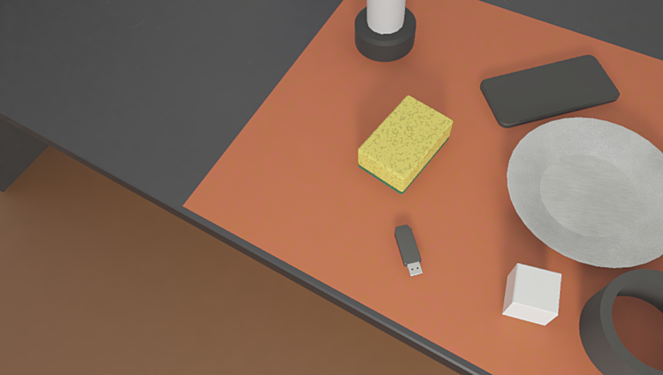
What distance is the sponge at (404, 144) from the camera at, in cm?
52.9 cm

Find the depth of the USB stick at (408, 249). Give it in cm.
50.1 cm

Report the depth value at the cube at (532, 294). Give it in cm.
44.3 cm

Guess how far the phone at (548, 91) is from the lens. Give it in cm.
58.5 cm

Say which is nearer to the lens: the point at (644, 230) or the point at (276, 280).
The point at (644, 230)

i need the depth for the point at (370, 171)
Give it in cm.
54.7 cm

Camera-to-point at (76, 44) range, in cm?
67.6 cm

